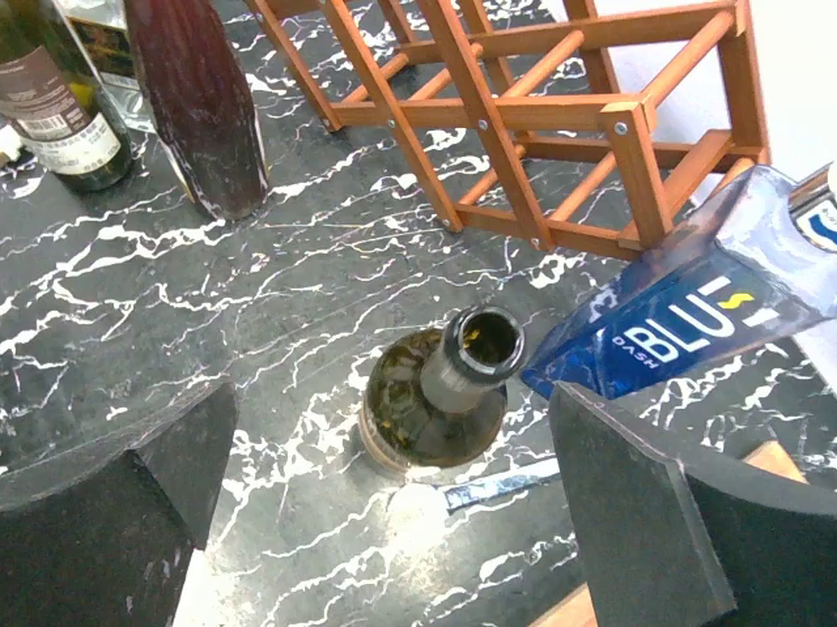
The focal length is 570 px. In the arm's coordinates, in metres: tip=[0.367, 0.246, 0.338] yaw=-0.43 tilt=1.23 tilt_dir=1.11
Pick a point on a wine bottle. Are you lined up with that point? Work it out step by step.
Wine bottle: pixel (185, 64)
Where the gripper would land, going straight down: (363, 484)
Offset right in the image ~ -0.118 m
Offset up in the image ~ 0.238 m
Image right, in the arm's axes = (cos(yaw), sin(yaw)) = (cos(-0.43), sin(-0.43)) = (0.909, -0.417)
Image up, in the arm's axes = (-sin(yaw), cos(yaw)) = (0.417, 0.909)
Move = offset right * image right + offset up * image up = -0.118 * (0.909, -0.417) + 0.238 * (0.417, 0.909) = (-0.008, 0.266) m
New position = tip + move = (0.367, 0.246) + (-0.008, 0.266) = (0.359, 0.512) m
Distance to move = sqrt((-0.008)**2 + 0.266**2) = 0.266 m
Lined up (within 0.02 m)? 0.266 >= 0.02, so no
